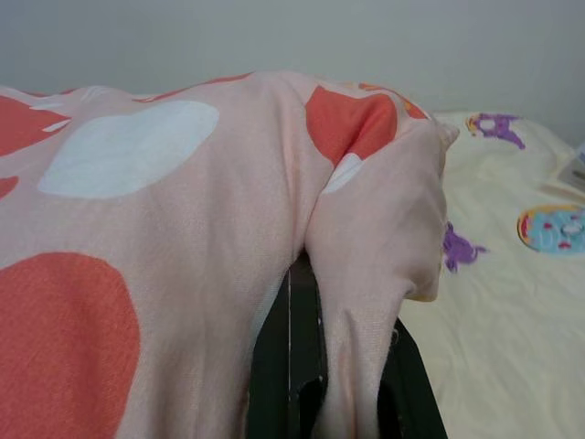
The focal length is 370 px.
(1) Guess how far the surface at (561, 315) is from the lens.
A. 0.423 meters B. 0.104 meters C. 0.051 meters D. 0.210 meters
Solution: A.
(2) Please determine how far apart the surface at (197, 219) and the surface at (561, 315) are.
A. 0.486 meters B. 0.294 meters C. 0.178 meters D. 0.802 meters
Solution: A.
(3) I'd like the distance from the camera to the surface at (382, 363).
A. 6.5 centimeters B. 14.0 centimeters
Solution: A.
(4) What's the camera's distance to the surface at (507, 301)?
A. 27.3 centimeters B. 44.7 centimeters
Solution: B.
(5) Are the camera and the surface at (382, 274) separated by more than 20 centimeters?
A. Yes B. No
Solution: B.
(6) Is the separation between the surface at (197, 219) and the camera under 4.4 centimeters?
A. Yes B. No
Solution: B.
